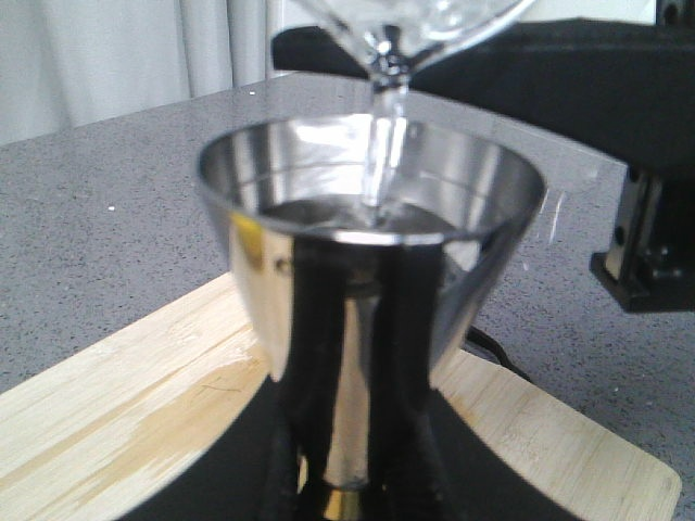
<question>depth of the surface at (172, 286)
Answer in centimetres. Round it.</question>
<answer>It's roughly 38cm from the lens.</answer>
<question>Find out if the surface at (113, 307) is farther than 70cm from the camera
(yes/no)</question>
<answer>No</answer>
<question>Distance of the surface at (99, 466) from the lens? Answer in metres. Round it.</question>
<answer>Close to 0.25m.</answer>
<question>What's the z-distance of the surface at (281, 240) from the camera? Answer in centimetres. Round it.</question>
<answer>That's 6cm.</answer>
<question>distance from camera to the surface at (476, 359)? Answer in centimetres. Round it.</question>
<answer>Around 32cm.</answer>
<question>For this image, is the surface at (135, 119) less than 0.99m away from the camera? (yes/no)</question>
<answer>Yes</answer>
